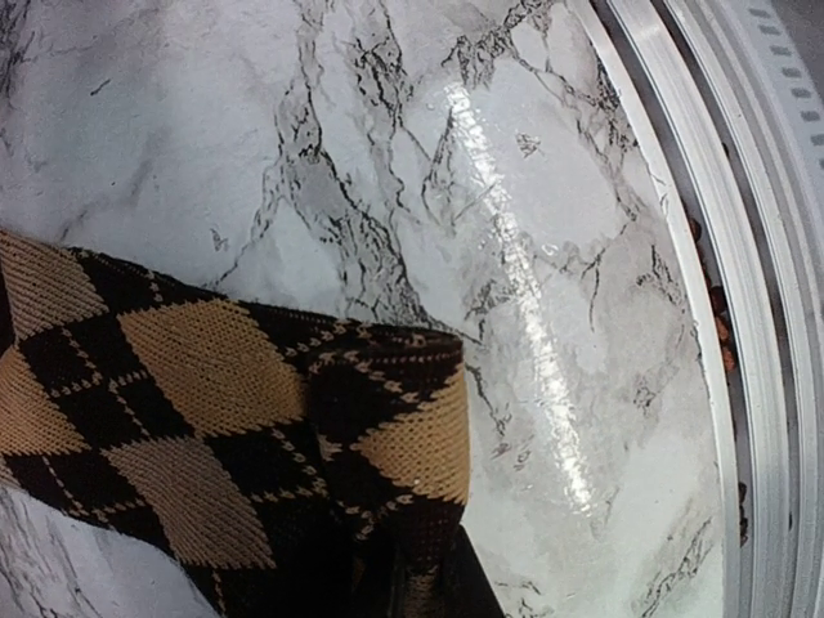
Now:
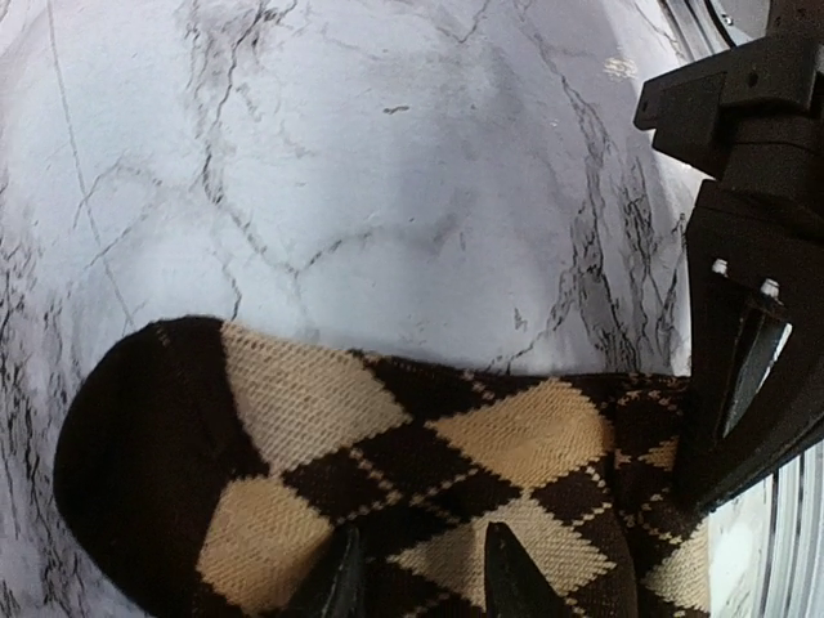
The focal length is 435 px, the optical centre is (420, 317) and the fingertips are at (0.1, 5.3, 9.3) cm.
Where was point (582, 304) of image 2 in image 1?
[295, 196]
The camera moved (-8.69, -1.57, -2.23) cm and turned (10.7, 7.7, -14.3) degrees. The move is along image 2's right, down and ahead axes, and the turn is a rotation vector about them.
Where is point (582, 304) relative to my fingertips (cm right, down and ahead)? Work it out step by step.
Same point in image 1: (295, 196)
Lens distortion: small
With the camera's turn undone = (295, 196) rotated by (-10.7, -7.7, 14.3) degrees = (260, 242)
Shift in x = 260 - 582 = -322 px
Pixels from centre = 260 - 420 = -160 px
Depth = (focal length × move right - pixels from centre × move ahead) / shift = (435 × (-8.69) - (-160) × (-2.23)) / (-322) = (-3780.15 - 356.8) / (-322) = -4136.95 / (-322) = 12.8 cm
Right of the camera ≈ 5.0 cm
Down from the camera ≈ -0.4 cm
From the fingertips = (right, down, depth) - fingertips = (5.0, -0.4, 12.8) - (0.1, 5.3, 9.3) = (4.9, -5.7, 3.5) cm
Between the fingers? no
